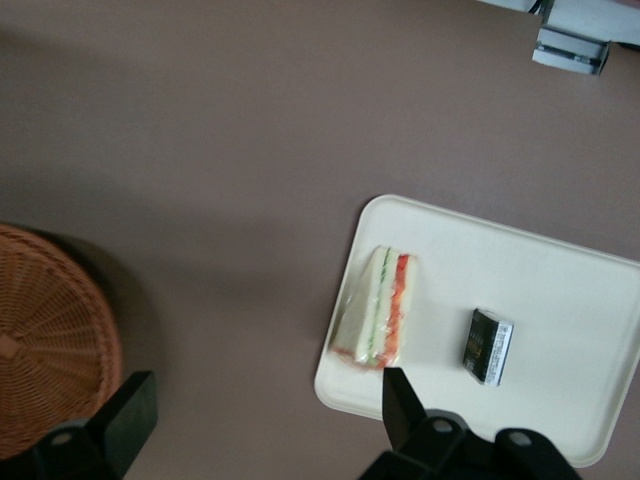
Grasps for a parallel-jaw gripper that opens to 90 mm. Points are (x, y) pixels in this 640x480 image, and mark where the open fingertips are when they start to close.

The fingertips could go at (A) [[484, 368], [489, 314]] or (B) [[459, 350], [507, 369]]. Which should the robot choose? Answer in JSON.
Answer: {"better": "B", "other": "finger_hits_object"}

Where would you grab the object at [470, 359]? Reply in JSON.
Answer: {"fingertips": [[457, 342], [514, 347]]}

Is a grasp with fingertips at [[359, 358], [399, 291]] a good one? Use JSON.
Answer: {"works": false, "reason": "slips"}

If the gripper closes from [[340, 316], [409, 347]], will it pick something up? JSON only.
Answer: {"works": true}

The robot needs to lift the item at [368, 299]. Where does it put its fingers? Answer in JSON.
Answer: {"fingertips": [[346, 305], [411, 345]]}

